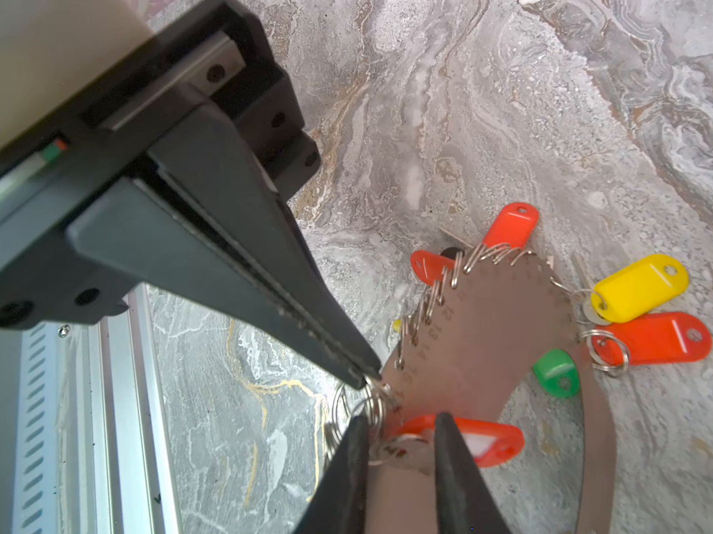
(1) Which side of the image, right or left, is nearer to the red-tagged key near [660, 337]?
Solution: right
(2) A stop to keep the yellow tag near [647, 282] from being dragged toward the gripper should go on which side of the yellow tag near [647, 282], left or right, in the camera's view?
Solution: left
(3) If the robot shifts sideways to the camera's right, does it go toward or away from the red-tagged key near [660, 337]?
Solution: toward
